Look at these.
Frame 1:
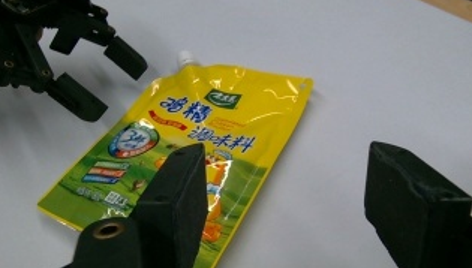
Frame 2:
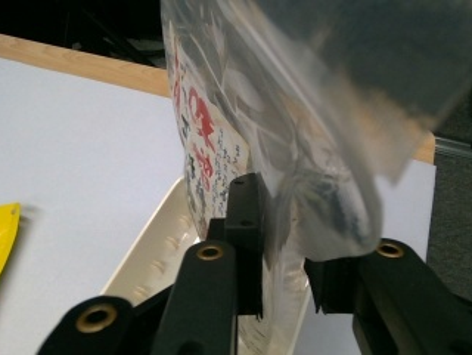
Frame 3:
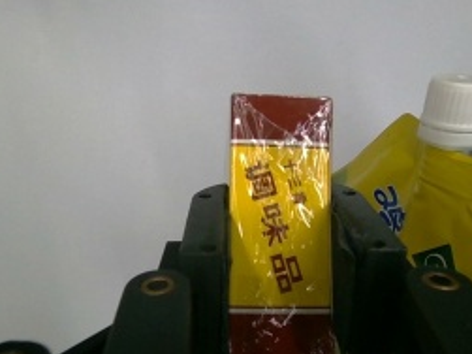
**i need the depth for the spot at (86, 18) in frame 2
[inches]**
57.2 inches

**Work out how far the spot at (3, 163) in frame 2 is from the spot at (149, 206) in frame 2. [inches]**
8.1 inches

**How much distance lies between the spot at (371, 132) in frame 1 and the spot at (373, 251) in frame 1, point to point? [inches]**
4.1 inches

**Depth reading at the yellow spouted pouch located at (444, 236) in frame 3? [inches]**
5.6 inches

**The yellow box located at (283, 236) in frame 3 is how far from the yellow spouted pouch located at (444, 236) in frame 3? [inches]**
3.2 inches

